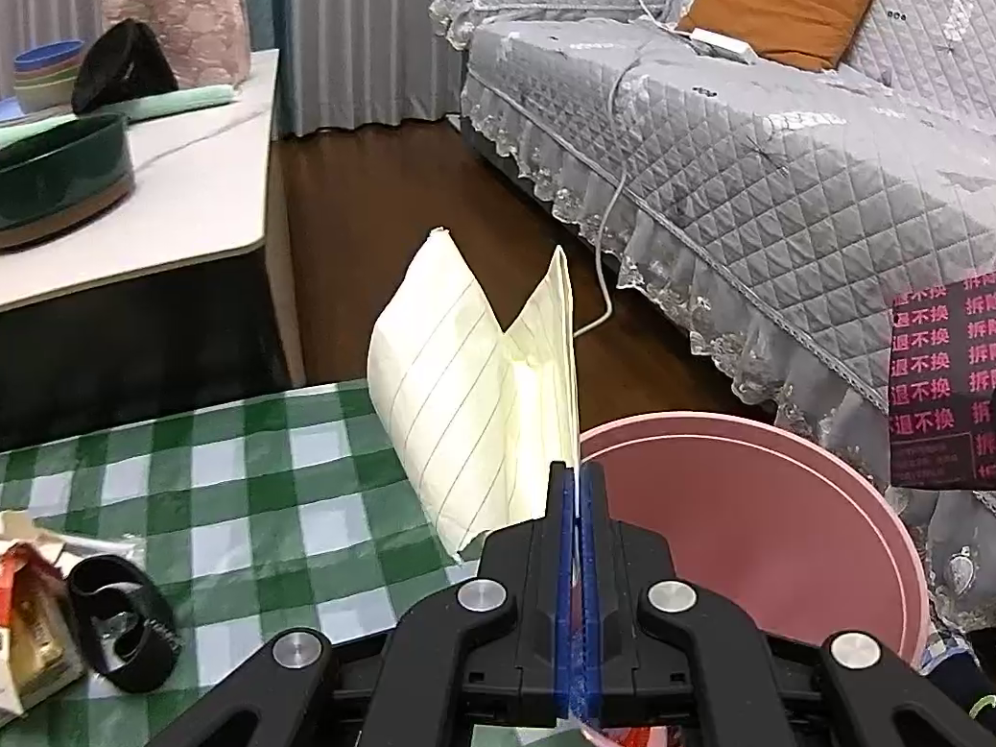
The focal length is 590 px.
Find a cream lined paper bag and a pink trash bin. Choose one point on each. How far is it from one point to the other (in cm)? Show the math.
Cream lined paper bag: at (479, 404), depth ≈ 13.9 cm
Pink trash bin: at (761, 518), depth ≈ 40.1 cm
Gap in the image plane ≈ 19.7 cm
Depth gap = 40.1 - 13.9 = 26.2 cm
Total distance = √(gap in the image plane² + depth gap²) = √(19.7² + 26.2²) = 32.8 cm
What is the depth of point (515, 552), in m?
0.092
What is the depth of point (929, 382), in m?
0.180
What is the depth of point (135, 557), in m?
0.212
